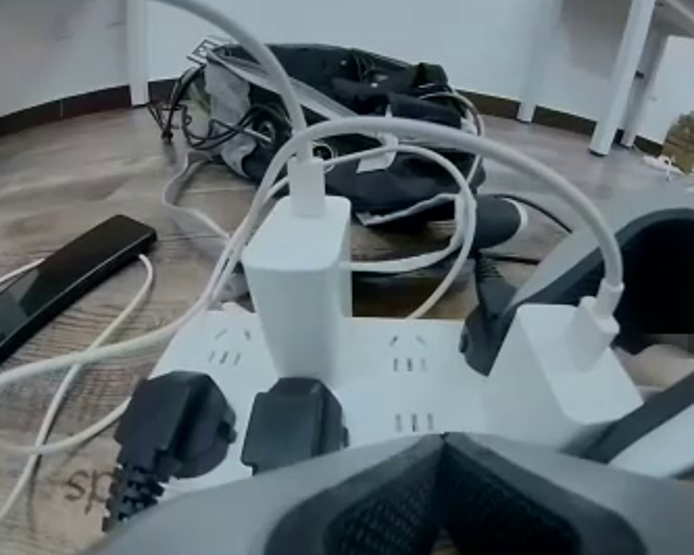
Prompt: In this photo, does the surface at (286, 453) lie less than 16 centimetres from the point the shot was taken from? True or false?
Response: true

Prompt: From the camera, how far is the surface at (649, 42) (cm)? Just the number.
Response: 93.2

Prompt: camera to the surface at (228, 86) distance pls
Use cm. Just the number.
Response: 36.3

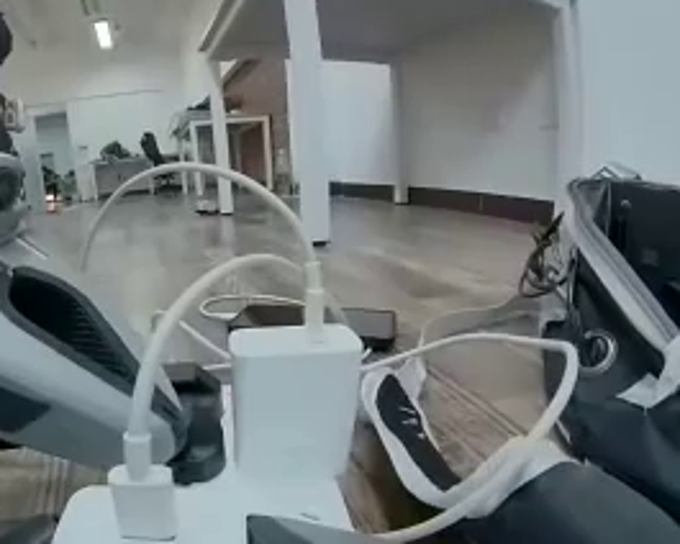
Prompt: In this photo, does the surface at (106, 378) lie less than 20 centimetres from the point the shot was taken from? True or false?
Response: true

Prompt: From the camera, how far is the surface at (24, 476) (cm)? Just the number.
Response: 14.9

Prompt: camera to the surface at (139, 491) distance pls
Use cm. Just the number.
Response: 7.2

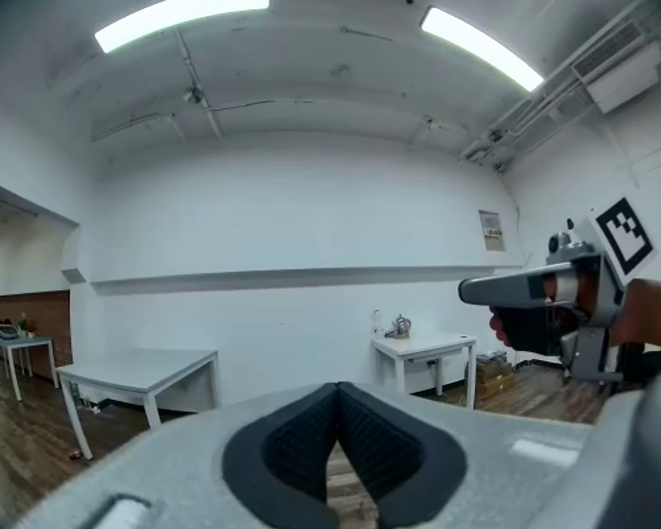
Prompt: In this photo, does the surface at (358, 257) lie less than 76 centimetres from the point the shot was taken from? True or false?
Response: false

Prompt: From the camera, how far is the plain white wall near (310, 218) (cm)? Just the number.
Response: 189.8

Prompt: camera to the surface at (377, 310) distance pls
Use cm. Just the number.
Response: 195.3

